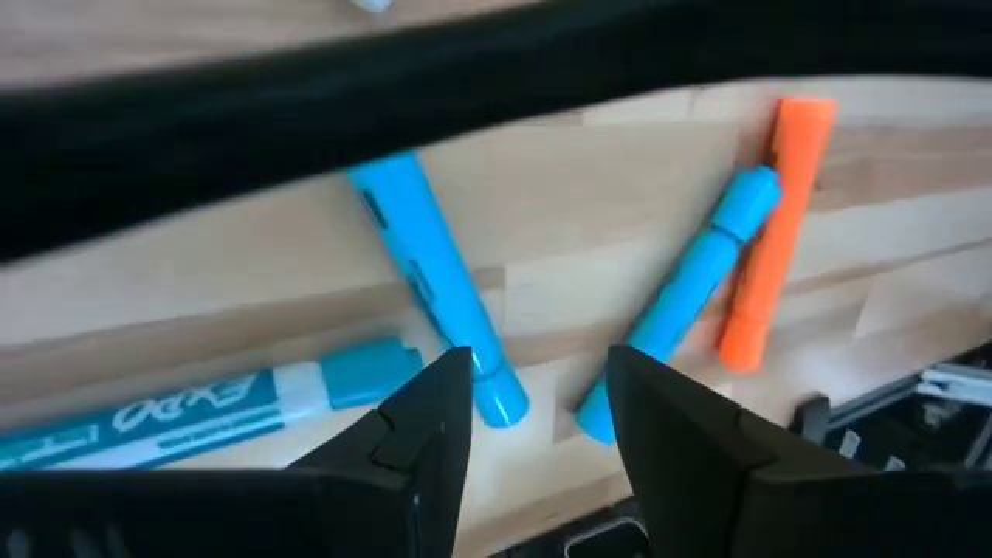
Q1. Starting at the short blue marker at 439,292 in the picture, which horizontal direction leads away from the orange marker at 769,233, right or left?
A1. Left.

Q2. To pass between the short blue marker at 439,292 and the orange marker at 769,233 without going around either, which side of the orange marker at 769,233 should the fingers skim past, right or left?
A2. Left.

